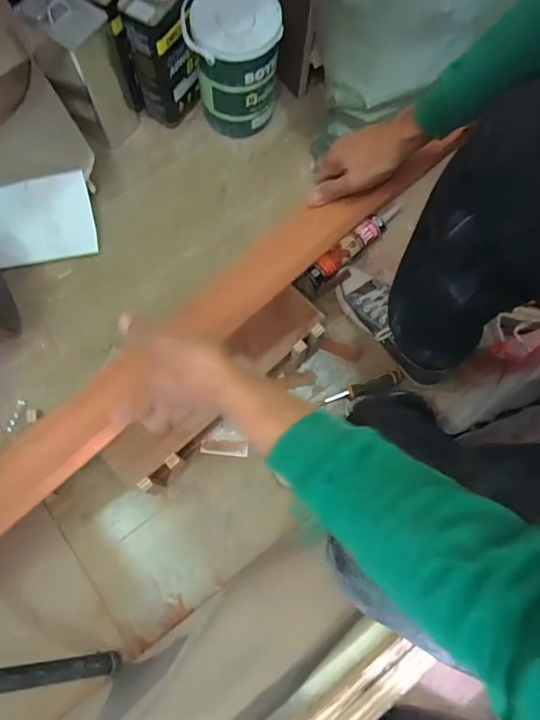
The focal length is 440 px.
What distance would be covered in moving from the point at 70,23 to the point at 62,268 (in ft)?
1.396

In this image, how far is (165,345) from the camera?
37.2 cm

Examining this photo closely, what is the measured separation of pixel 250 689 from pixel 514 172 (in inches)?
23.46

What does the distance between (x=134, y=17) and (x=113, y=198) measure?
0.320 metres

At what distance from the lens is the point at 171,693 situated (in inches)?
20.03

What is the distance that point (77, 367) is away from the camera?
0.867 m

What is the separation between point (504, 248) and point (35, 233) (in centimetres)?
83.6

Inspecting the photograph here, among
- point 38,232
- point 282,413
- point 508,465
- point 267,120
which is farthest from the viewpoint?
point 267,120

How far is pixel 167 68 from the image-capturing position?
0.868m

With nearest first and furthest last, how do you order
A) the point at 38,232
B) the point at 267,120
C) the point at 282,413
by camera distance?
the point at 282,413
the point at 38,232
the point at 267,120

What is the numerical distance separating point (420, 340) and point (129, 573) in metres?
0.652

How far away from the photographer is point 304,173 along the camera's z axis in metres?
0.958

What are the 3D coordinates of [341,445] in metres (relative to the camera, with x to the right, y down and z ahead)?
(0.052, 0.062, 0.317)

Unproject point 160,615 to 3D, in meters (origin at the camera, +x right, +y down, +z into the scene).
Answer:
(-0.191, 0.443, 0.737)

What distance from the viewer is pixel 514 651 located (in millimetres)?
235

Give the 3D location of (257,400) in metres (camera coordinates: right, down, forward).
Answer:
(-0.011, 0.032, 0.346)

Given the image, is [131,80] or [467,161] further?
[131,80]

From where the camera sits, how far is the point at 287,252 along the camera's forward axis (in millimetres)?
579

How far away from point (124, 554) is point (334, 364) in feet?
1.738

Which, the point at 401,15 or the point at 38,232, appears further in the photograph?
the point at 38,232

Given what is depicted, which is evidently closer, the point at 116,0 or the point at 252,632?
the point at 252,632

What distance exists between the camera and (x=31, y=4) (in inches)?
29.09

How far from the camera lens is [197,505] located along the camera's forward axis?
78.1 cm
